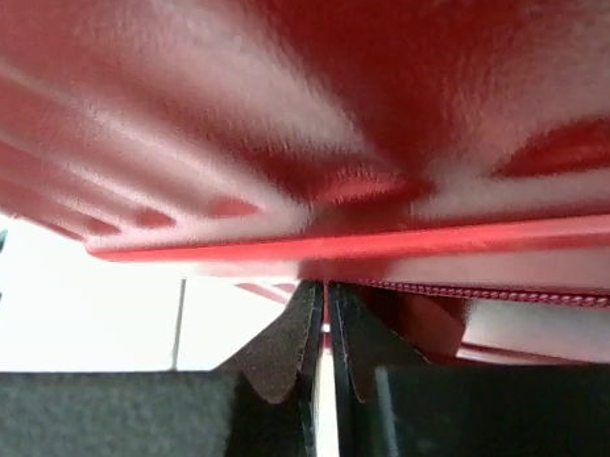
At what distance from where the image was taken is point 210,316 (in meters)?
0.38

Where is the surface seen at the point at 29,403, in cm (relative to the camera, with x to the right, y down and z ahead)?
(-1.8, 1.1, 3.4)

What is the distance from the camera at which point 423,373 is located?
3.9 cm

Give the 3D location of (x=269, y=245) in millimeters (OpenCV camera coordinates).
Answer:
(-9, 4, 128)

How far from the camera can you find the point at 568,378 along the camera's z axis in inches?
1.32

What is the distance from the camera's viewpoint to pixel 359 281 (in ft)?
0.41

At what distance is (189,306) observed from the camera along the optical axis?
409mm

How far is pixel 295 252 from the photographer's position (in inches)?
4.70

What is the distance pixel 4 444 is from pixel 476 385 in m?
0.03

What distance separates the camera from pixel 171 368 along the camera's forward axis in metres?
0.39

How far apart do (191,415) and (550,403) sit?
2.5 cm

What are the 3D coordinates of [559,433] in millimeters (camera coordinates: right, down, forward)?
(16, 13, 31)

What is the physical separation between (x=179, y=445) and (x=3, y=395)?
0.039 feet

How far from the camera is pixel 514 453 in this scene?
31mm

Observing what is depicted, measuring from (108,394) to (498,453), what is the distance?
0.03 m

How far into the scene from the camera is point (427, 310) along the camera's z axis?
134mm
